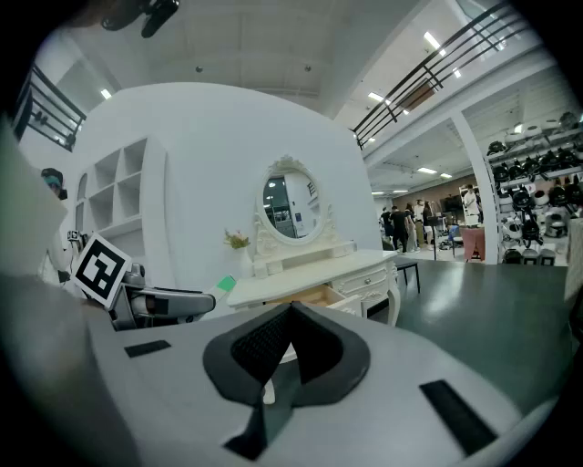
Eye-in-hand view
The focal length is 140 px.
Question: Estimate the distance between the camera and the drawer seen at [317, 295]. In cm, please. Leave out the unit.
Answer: 68.5

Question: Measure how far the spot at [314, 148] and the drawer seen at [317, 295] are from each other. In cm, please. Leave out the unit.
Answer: 119.5

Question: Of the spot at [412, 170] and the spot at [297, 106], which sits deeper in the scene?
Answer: spot at [412, 170]

